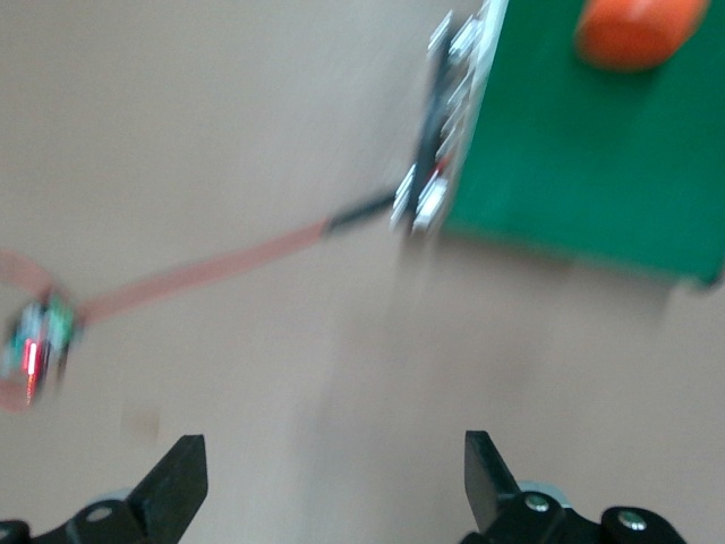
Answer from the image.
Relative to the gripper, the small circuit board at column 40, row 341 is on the left.
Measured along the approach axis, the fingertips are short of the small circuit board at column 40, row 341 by 15 cm.
